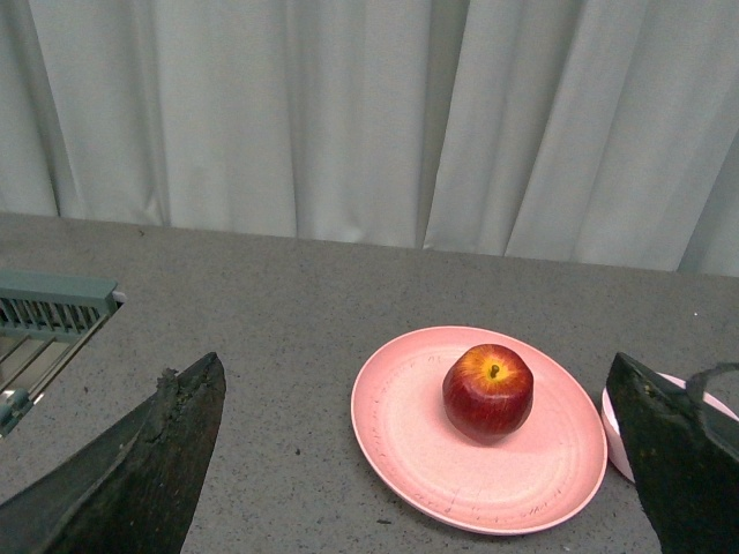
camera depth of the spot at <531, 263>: 71.0 centimeters
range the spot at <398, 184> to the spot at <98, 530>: 64.8 centimeters
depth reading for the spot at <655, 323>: 59.8 centimeters
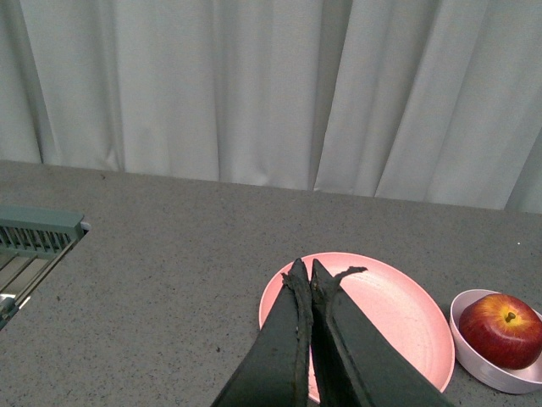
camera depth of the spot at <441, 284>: 50.3 centimeters
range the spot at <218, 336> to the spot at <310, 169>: 40.7 centimeters
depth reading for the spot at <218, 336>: 40.7 centimeters
